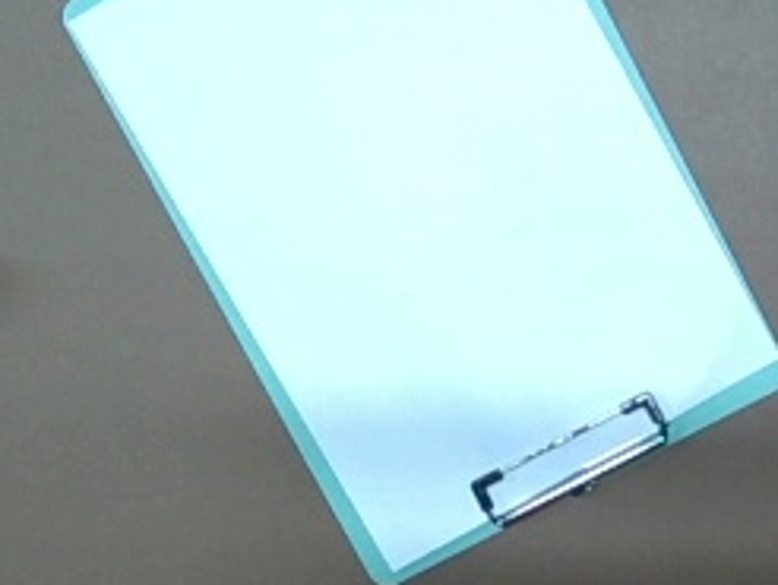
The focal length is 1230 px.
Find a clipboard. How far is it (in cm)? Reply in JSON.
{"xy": [377, 93], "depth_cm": 56.2}
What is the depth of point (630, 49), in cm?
55.8
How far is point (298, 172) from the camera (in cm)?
56.6
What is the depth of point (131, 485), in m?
0.58
